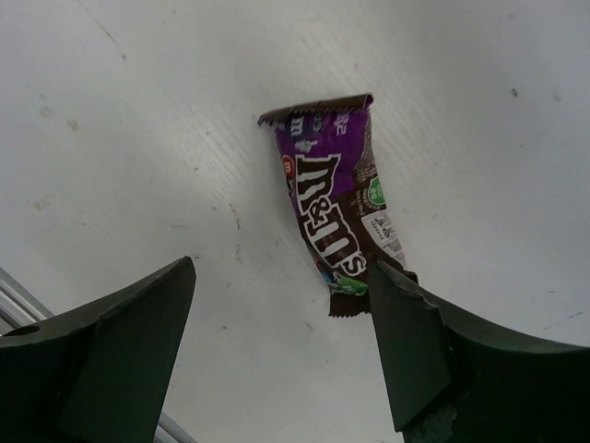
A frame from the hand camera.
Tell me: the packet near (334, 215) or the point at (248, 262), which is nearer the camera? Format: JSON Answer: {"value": "packet near (334, 215)"}
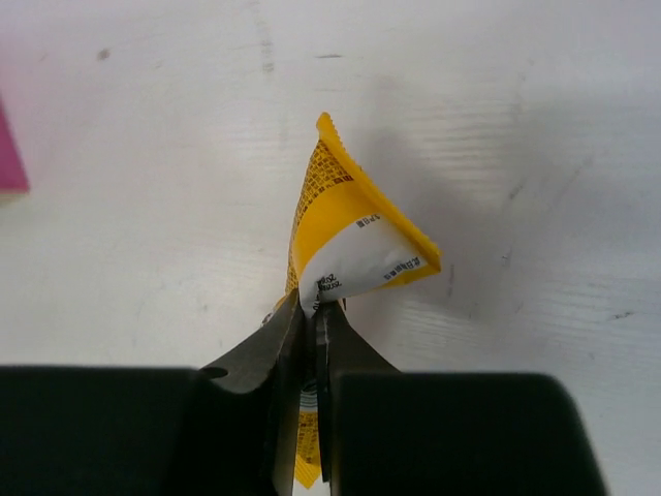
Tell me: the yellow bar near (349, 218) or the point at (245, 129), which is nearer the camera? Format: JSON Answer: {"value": "yellow bar near (349, 218)"}
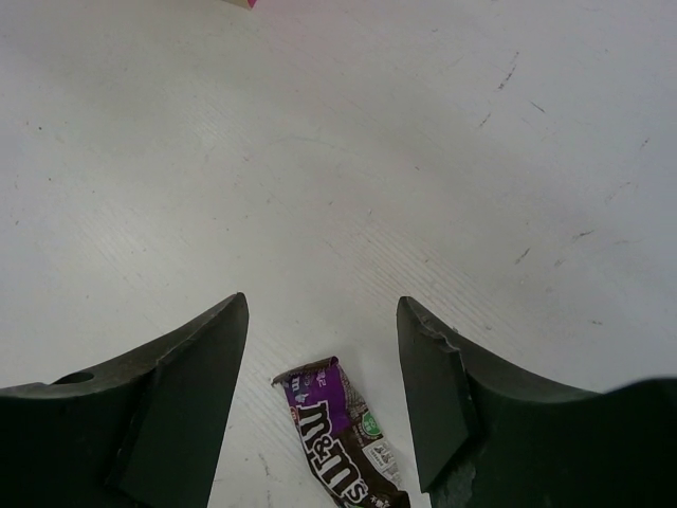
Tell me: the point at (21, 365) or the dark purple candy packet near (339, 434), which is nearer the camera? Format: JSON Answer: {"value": "dark purple candy packet near (339, 434)"}
